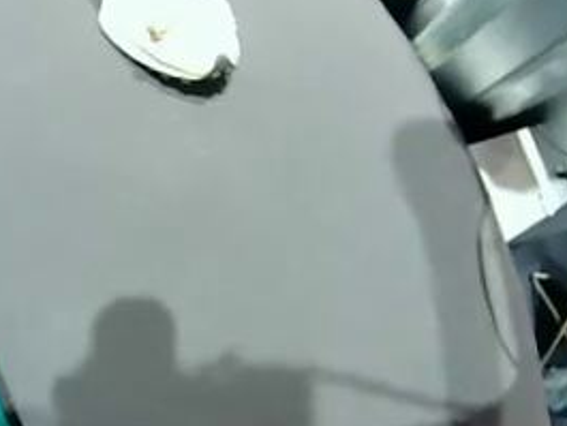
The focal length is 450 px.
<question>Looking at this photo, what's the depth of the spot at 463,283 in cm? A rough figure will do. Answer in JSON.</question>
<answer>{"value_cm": 52}</answer>
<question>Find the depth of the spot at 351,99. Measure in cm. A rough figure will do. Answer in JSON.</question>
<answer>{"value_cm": 53}</answer>
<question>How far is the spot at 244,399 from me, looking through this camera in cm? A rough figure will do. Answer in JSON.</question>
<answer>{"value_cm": 38}</answer>
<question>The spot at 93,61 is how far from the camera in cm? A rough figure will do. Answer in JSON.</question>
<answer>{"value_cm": 42}</answer>
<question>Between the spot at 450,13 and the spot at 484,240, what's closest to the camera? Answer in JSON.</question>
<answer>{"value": "spot at 484,240"}</answer>
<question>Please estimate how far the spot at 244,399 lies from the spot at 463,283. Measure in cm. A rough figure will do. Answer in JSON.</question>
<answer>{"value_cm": 30}</answer>
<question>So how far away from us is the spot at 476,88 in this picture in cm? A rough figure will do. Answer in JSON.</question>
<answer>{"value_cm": 90}</answer>
